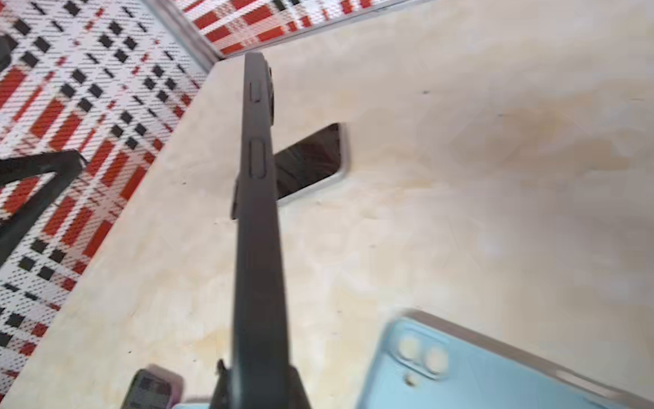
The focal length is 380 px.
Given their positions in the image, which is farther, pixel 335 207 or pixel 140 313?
pixel 140 313

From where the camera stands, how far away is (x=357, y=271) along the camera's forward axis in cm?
30.8

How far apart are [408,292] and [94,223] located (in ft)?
1.922

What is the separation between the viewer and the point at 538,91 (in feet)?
1.008

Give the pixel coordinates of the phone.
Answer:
(256,205)

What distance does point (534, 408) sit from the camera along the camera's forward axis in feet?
0.713

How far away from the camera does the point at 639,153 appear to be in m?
0.253

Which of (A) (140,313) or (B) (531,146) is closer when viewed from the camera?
(B) (531,146)

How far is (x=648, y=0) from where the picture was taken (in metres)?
0.302

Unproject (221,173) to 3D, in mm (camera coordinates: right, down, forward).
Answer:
(-144, -40, 487)

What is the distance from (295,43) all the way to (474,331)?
0.454 metres

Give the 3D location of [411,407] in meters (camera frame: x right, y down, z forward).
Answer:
(0.047, 0.113, 0.243)

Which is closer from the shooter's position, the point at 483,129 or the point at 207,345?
the point at 483,129

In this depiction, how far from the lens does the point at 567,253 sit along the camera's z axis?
0.805 ft

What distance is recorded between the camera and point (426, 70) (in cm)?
38.4

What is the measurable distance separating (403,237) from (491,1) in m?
0.244

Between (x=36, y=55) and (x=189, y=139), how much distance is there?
0.276 meters

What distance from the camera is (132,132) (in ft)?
2.153
